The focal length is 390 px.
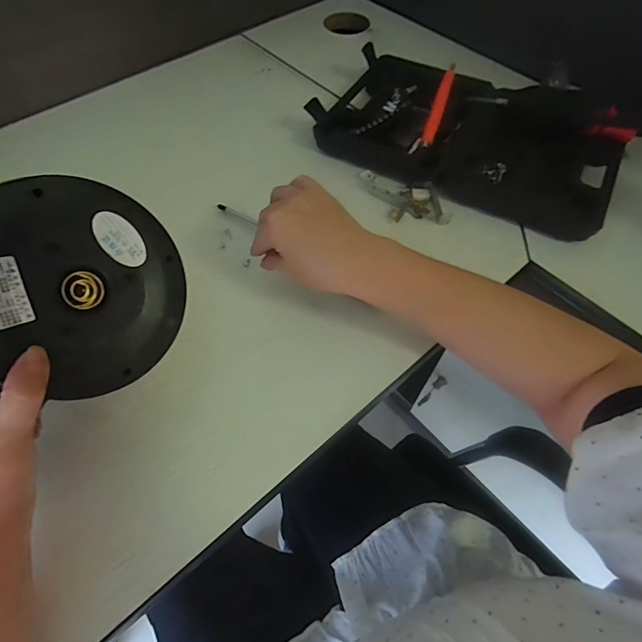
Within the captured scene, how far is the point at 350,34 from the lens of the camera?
679mm

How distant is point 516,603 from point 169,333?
0.291 metres

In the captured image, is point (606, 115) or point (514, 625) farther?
point (606, 115)

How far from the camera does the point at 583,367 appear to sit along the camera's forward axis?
0.287m

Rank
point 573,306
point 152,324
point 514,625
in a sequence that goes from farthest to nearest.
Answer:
point 573,306, point 152,324, point 514,625

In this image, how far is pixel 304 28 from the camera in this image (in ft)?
2.238

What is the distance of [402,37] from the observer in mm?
655

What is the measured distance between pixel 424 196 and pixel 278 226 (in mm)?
228

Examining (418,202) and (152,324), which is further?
(418,202)

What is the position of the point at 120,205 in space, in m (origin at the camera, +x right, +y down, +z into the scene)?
(-0.136, -0.079, 0.268)

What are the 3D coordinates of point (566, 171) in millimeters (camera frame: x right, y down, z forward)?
(280, -170, 448)

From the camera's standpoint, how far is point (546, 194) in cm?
44.3

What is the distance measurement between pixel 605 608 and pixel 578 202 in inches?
14.66

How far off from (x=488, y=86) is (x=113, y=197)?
49.6 centimetres

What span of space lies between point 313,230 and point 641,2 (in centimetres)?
54.7

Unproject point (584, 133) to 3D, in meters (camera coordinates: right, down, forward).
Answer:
(0.313, -0.222, 0.468)

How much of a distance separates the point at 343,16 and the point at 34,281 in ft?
2.313

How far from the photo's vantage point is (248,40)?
25.28 inches

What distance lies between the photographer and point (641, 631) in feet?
0.641

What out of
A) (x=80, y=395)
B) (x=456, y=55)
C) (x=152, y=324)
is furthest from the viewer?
(x=456, y=55)

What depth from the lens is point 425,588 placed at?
395 millimetres

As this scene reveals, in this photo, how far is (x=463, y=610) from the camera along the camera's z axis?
0.819ft

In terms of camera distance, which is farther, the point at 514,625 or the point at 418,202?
the point at 418,202
